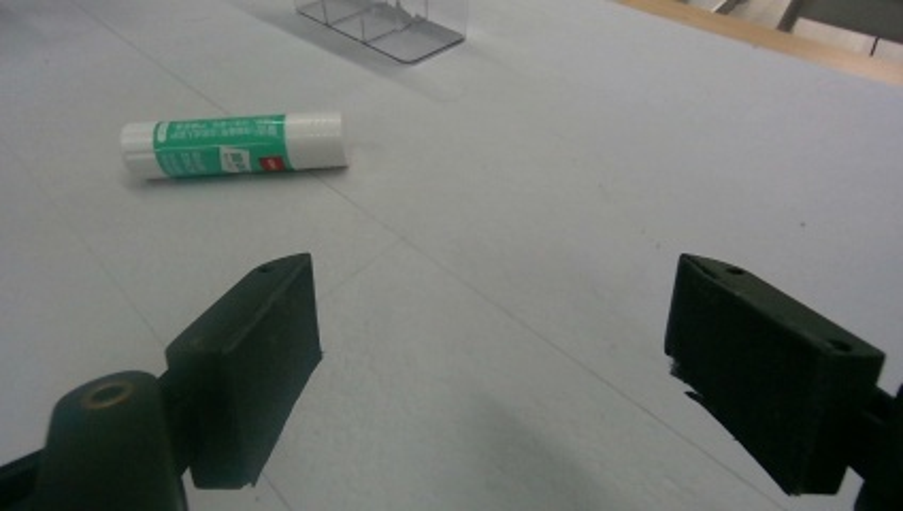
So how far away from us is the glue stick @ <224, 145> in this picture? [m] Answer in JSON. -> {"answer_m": 0.206}
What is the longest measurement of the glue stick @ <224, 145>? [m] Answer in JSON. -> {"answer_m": 0.096}
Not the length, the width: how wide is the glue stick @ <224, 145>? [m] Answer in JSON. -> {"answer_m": 0.025}
